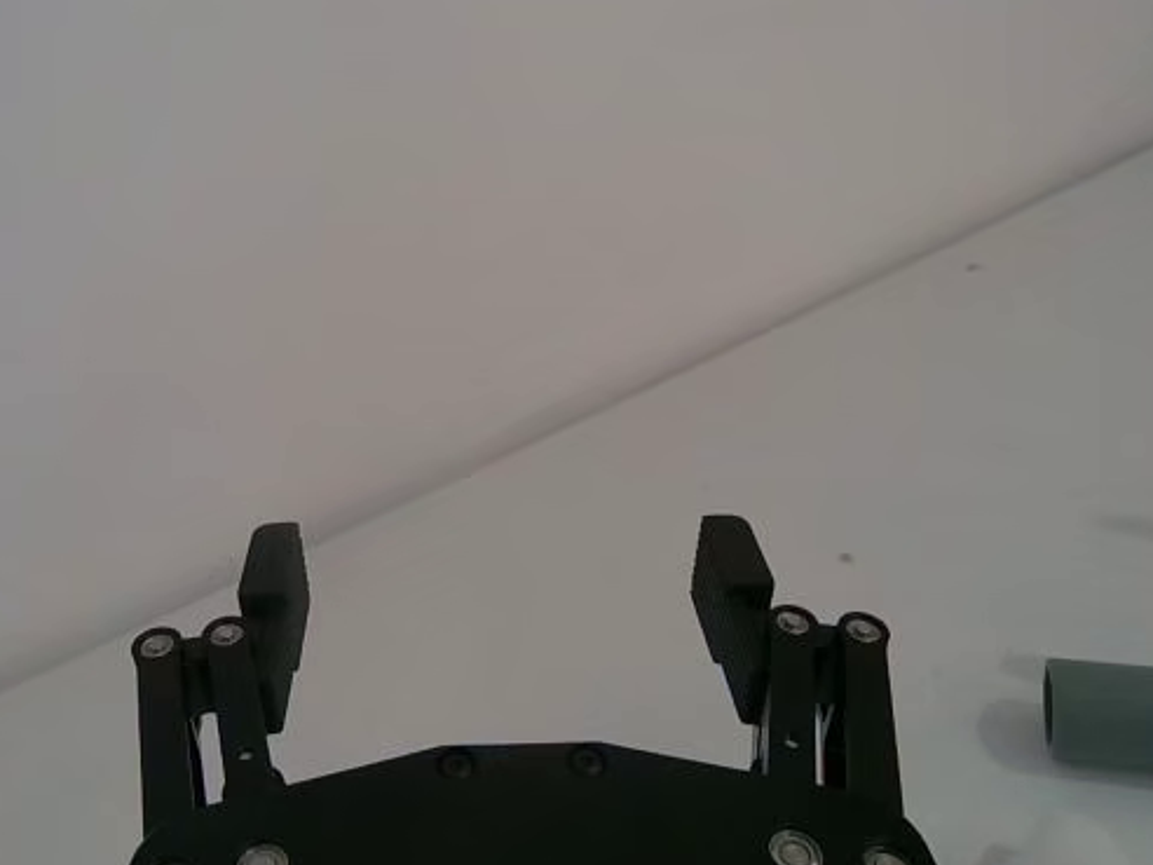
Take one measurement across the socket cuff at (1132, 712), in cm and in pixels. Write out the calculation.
True span: about 2.7 cm
Endpoints: (1127, 775), (1137, 667)
Apparent span = sqrt((1137 - 1127)^2 + (775 - 667)^2) = 108 px
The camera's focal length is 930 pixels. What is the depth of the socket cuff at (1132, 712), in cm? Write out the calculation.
Distance = focal length * true span / apparent span = 930 * 2.7 / 108 = 23.2 cm
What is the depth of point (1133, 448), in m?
0.355
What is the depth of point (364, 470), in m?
0.382
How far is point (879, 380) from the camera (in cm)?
41.6
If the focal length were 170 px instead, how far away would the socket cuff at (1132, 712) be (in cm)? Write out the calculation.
Distance = focal length * true span / apparent span = 170 * 2.7 / 108 = 4.3 cm
